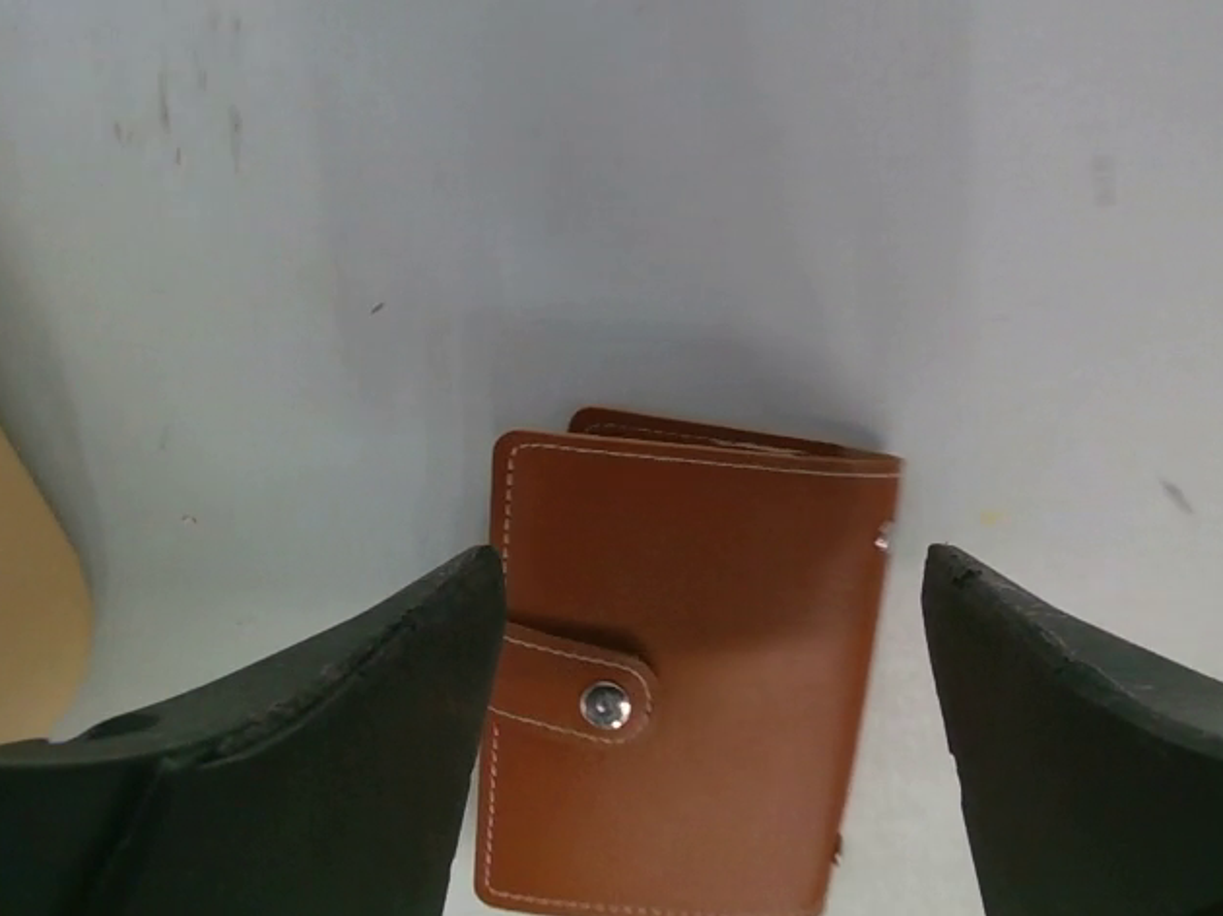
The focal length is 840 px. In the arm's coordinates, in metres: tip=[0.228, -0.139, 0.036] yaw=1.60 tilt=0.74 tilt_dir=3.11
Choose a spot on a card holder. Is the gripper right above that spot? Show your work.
Card holder: pixel (690, 534)
Where the gripper would land: (708, 547)
Error right in the image ≈ -0.003 m
Error up in the image ≈ 0.002 m
Image right, in the arm's axes = (cos(yaw), sin(yaw)) = (cos(1.60), sin(1.60)) = (-0.029, 1.000)
Image up, in the arm's axes = (-sin(yaw), cos(yaw)) = (-1.000, -0.029)
Move = error right × image right + error up × image up = -0.003 × (-0.029, 1.000) + 0.002 × (-1.000, -0.029) = (-0.002, -0.003) m
Target = tip + move = (0.228, -0.139) + (-0.002, -0.003) = (0.226, -0.142) m
Length of the move = √((-0.002)² + (-0.003)²) = 0.004 m
Lined up (within 0.02 m)? 0.004 < 0.02, so yes
